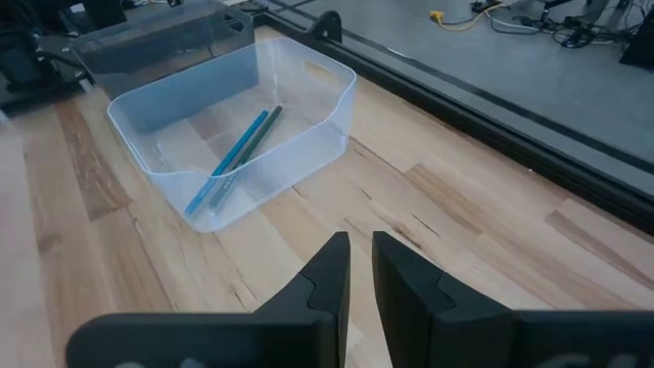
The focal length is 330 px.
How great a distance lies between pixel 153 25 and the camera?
0.49 metres

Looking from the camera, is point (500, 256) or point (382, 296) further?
point (500, 256)

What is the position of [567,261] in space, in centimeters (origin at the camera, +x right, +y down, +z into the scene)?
(18.3, 5.7, 25.1)

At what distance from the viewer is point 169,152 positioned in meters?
0.37

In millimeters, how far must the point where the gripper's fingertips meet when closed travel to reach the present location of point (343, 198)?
198

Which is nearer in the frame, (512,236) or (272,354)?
(272,354)

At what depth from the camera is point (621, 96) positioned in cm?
184.7

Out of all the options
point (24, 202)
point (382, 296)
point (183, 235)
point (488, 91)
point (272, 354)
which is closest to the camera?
point (272, 354)

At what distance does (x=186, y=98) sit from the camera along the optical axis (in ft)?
1.18

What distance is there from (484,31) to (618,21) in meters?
0.83

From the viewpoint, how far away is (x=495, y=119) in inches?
13.60

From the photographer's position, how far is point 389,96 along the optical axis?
16.53 inches

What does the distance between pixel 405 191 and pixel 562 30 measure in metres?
3.01

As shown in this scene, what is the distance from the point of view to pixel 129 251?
28.1cm

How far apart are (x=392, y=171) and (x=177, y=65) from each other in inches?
15.46

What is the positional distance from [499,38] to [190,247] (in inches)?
112.04

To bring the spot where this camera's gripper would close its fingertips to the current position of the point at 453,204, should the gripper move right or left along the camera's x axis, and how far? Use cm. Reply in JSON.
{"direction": "right", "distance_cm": 10.1}

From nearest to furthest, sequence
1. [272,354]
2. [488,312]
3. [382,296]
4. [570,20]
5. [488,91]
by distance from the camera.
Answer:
[272,354] → [488,312] → [382,296] → [488,91] → [570,20]

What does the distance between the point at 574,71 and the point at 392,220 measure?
245.4cm

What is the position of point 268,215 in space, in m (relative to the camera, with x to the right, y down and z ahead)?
(-0.054, 0.026, 0.299)

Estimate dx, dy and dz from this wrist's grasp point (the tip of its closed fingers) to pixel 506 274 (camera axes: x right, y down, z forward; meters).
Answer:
(0.123, 0.047, 0.138)

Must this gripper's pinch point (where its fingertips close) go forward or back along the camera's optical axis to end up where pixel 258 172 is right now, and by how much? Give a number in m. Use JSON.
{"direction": "forward", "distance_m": 0.167}

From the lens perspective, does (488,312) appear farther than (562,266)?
No

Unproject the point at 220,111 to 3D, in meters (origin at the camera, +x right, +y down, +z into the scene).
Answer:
(-0.136, -0.094, 0.414)

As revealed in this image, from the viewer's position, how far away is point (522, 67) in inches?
84.21

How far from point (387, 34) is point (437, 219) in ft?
8.81

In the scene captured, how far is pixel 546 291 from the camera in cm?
23.5
